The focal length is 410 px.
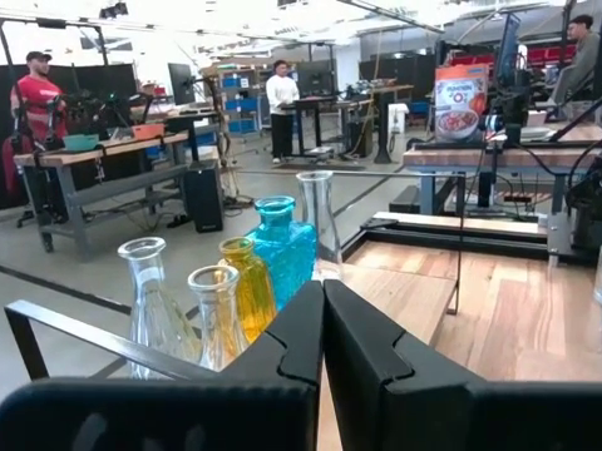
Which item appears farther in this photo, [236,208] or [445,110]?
[236,208]

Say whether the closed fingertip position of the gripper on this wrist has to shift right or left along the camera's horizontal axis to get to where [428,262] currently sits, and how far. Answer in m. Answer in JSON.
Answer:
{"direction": "right", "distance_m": 0.202}

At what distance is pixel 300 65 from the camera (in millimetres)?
5192

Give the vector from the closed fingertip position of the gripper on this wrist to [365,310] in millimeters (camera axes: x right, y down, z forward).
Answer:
(7, -2, -25)

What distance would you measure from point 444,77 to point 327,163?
3768 mm

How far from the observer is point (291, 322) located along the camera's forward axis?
3.05 inches

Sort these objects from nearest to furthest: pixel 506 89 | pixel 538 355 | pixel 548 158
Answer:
pixel 538 355
pixel 548 158
pixel 506 89

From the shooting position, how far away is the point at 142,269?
0.981ft

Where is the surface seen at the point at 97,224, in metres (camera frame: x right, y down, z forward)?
(-2.032, -0.006, 3.969)

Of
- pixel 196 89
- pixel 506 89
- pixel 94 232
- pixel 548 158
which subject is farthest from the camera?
pixel 196 89

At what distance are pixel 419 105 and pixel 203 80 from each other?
106.15 inches

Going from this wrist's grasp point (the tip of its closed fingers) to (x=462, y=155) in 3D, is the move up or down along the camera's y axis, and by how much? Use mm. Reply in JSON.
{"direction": "up", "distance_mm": 295}

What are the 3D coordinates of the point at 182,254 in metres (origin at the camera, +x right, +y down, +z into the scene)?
(-0.926, 0.230, 3.136)

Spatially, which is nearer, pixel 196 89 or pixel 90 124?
pixel 90 124

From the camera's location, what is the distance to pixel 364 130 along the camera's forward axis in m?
5.371

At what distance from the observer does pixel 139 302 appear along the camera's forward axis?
0.304m

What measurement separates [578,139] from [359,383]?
6.275ft

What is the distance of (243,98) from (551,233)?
5236mm

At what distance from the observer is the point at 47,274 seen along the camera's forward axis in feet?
9.673

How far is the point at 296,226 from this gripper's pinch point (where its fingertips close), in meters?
0.352

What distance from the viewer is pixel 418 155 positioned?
169.8 cm

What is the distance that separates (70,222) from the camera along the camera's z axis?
10.798ft

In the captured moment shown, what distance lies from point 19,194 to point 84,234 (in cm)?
172.0

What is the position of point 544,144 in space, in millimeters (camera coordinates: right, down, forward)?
(933, -310, 1578)

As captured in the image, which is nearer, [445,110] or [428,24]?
[445,110]

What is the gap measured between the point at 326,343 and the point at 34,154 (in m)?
3.757

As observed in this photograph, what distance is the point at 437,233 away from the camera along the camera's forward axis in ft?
2.518
